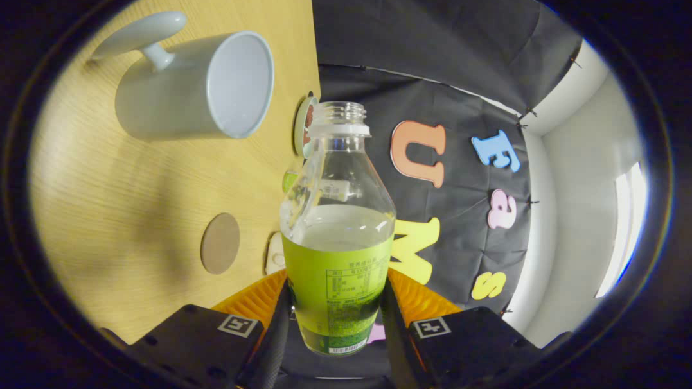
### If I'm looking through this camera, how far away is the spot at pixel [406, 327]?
about 6.9 cm

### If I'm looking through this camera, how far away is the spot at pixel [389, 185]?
about 83.4 cm

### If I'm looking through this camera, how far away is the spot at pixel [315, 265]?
about 9.0 cm

